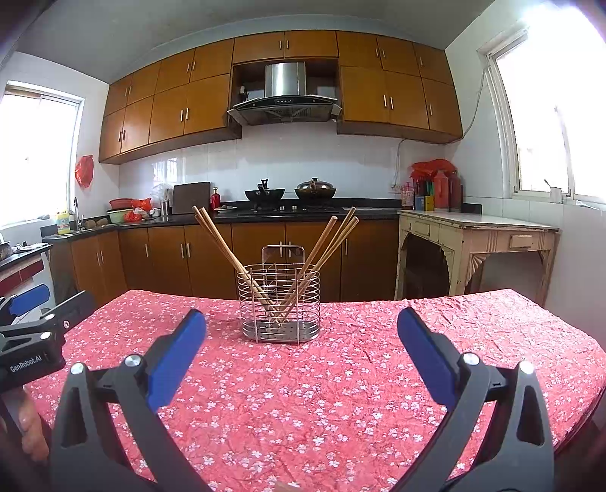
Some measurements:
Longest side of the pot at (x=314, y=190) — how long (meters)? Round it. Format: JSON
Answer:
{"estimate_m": 0.29}
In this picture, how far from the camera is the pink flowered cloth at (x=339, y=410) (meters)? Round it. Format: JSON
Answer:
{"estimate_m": 0.23}
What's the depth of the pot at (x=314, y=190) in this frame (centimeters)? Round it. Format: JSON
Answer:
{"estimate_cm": 164}
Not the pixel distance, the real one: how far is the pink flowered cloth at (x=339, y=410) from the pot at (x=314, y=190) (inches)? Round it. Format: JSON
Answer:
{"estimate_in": 61}
